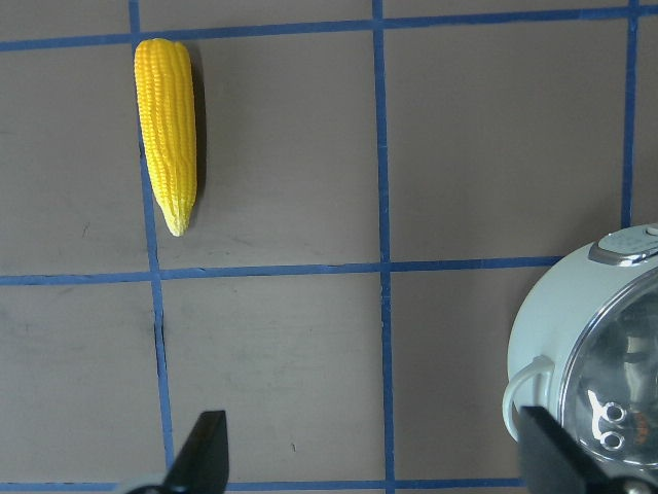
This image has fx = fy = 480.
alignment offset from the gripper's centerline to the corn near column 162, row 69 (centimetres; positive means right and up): [-16.6, 19.0]
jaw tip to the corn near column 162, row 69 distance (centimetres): 38.6
